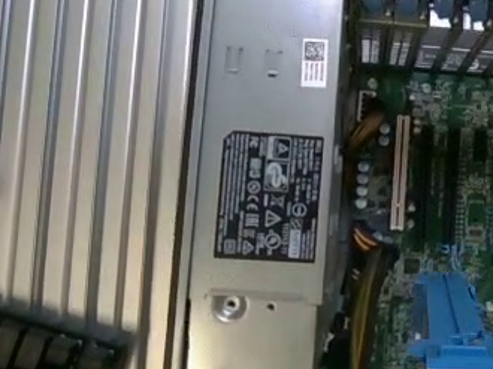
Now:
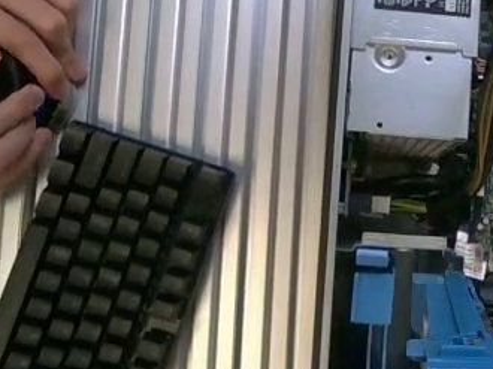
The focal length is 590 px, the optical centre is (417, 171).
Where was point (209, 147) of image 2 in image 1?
[102, 315]
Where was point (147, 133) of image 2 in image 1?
[37, 303]
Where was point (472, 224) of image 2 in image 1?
out of view
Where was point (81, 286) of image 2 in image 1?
out of view
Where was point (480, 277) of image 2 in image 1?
out of view
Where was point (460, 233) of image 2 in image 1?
out of view
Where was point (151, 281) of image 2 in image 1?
out of view
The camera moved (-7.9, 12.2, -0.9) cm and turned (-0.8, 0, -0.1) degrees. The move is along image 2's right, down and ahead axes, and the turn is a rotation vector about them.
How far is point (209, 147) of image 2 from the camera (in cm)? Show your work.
Match in image 1: (102, 315)
Lens distortion: small
Without the rotation = (102, 315) rotated by (0.8, 0, 0.1) degrees = (103, 306)
Parallax in y = 306 - 147 = 159 px
Pixels from centre = 306 - 171 = 135 px
Depth = (focal length · move down - pixels from centre · move ahead) / parallax = (590 · 12.2 - 135 · (-0.9)) / 159 = (7198 - (-121.5)) / 159 = 7319.5 / 159 = 46.0 cm
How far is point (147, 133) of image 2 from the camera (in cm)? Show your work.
Match in image 1: (37, 303)
Lens distortion: too large to triangulate
Estimated depth ≈ 45.0 cm
